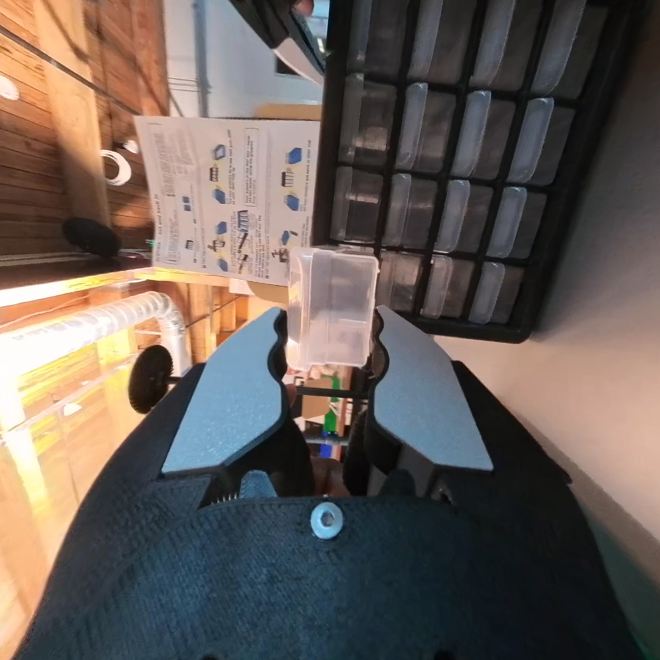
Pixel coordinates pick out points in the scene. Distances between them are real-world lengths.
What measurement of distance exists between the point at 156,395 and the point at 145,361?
0.786 ft

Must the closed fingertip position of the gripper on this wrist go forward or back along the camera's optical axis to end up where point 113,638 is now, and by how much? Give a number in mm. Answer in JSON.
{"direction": "back", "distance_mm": 106}

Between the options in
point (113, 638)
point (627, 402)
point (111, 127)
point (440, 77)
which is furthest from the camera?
point (111, 127)

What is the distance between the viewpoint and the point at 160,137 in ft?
1.709

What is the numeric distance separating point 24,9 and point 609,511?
412.2cm

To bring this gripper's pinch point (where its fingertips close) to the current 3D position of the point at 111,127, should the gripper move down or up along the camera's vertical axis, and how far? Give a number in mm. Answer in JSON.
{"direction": "up", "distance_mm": 2218}

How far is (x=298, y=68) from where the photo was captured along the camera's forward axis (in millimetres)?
205

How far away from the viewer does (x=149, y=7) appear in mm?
3173

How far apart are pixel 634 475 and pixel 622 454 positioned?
0.039 feet

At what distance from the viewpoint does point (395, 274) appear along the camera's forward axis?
0.249 m

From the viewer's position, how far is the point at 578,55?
0.201 m

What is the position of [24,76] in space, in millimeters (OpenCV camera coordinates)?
(-2413, -2008, 2190)

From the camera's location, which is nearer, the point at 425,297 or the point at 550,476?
the point at 550,476

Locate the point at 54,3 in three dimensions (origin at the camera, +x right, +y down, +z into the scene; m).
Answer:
(-2.181, -2.578, 2.190)

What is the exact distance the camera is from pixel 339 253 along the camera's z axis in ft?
0.390

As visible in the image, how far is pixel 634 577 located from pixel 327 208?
1.019 feet

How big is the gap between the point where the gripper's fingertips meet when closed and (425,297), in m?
0.144

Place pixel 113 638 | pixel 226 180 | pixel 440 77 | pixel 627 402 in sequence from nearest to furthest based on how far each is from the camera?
1. pixel 113 638
2. pixel 627 402
3. pixel 440 77
4. pixel 226 180

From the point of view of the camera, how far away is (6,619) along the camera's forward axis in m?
2.432

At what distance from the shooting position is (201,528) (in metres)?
0.048

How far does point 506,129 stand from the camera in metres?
0.217

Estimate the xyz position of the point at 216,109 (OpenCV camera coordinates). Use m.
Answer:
(-1.631, -3.175, 3.987)

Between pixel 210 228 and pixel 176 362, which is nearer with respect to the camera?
pixel 210 228

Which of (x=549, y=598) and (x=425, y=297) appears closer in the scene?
(x=549, y=598)

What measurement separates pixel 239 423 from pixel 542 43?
315 millimetres

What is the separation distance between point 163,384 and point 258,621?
198.0cm

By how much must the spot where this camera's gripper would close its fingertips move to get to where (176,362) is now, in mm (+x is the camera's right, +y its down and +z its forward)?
(-1902, 412, 3282)
